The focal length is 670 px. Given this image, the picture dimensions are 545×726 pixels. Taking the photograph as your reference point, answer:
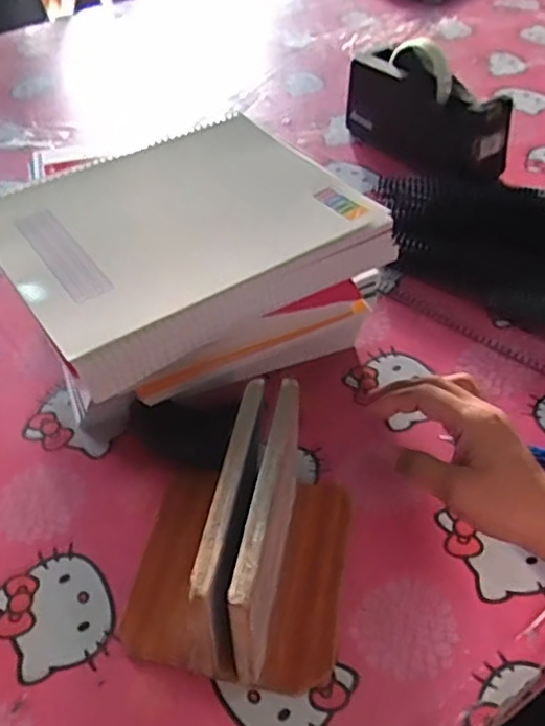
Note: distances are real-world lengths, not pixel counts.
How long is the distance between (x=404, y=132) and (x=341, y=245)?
0.399 m

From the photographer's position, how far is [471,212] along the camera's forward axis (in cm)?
70.2

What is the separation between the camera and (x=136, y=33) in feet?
4.318

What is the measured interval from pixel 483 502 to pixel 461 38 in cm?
99.9

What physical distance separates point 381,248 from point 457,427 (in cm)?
15.6

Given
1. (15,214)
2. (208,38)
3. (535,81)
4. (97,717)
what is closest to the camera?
(97,717)

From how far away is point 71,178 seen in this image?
1.691ft

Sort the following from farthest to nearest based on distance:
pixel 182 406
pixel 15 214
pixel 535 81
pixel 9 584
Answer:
pixel 535 81
pixel 182 406
pixel 15 214
pixel 9 584

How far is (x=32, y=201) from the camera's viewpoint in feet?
1.616

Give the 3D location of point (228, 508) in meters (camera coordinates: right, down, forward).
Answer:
(-0.024, 0.079, 0.353)

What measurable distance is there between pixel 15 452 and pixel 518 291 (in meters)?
0.472

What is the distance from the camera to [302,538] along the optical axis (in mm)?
458

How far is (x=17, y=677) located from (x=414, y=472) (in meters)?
0.276

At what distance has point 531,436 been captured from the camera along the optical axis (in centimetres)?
53.3

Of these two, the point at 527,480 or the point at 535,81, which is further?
the point at 535,81

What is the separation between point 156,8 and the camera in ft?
4.203

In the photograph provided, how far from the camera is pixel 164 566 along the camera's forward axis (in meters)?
0.428

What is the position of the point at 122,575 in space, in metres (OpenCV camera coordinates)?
(-0.102, 0.145, 0.441)

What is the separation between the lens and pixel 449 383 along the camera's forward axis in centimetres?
43.0

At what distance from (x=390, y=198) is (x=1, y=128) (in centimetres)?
54.1

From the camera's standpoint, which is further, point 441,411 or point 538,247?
point 538,247

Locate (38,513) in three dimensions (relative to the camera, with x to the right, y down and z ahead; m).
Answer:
(-0.173, 0.111, 0.479)

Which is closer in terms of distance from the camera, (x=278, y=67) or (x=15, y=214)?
(x=15, y=214)
